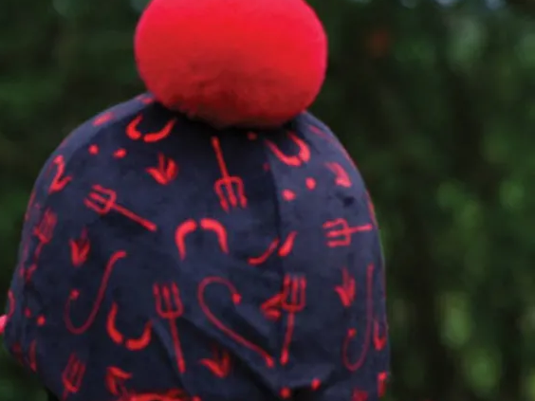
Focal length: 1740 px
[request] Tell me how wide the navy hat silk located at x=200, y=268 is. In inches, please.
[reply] 8 inches
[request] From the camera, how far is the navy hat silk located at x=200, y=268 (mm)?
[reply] 1006 millimetres
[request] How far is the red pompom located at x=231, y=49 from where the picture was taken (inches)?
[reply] 41 inches
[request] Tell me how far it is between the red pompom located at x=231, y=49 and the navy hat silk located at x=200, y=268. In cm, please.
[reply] 14 centimetres
